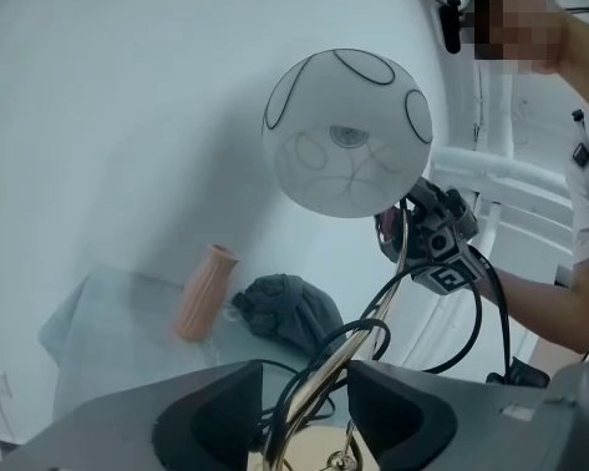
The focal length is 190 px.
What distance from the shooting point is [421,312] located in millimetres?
963

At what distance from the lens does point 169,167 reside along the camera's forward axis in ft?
0.944

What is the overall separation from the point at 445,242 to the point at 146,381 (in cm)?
36.2

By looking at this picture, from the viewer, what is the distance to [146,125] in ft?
0.811

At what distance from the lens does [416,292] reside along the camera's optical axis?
1055mm

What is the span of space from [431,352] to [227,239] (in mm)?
1229

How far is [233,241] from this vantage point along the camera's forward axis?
14.89 inches

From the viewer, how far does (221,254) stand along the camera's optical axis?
7.97 inches

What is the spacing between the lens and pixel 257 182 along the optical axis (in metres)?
0.397

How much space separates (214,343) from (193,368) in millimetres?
58

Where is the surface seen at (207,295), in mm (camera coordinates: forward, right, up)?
(200, -102, -69)

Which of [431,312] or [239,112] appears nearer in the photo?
[239,112]

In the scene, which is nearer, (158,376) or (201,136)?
(158,376)

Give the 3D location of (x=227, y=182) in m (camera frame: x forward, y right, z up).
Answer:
(0.358, -0.131, 0.106)

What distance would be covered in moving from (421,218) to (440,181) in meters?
1.393

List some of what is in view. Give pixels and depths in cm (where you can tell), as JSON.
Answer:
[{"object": "ribbed orange vase", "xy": [204, 293], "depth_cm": 19.9}, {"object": "looped gold stem", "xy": [326, 374]}]

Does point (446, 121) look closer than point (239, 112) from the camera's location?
No

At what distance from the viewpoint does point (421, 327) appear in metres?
0.917
